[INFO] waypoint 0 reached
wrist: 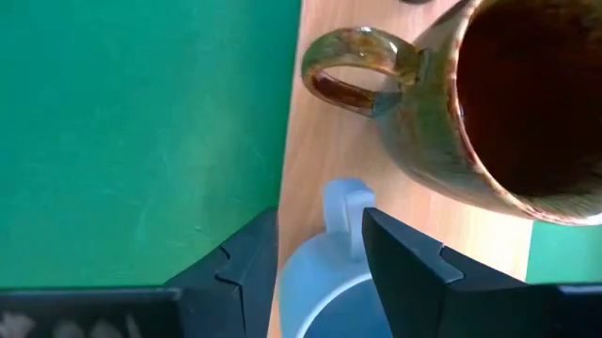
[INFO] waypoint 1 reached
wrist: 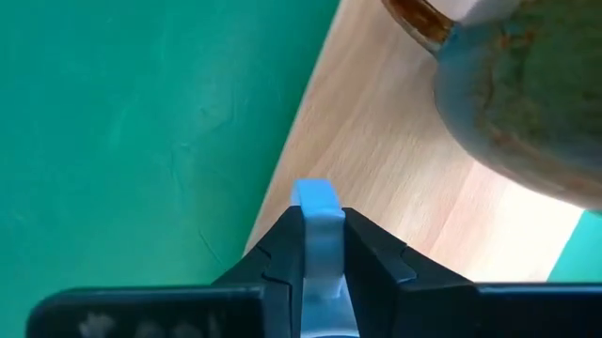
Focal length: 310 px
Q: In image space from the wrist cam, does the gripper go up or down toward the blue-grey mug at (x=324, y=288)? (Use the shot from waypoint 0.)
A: down
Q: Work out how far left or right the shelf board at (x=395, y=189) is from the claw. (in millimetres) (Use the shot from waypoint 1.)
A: right: 45
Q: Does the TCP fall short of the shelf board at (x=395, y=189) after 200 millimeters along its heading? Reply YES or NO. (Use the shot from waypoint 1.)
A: NO.
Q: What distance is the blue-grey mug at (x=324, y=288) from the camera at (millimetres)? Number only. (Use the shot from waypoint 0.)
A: 132
